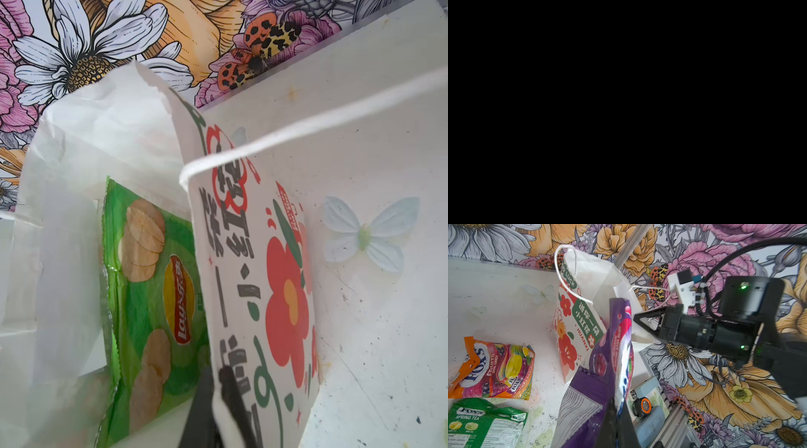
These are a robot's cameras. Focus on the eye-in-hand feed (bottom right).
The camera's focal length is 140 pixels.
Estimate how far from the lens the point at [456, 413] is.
Roughly 24.9 cm.
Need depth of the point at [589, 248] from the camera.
It's roughly 60.0 cm from the lens.
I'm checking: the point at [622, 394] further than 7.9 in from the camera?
No
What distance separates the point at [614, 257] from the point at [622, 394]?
Just about 78.1 cm.
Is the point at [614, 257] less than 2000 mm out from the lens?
Yes
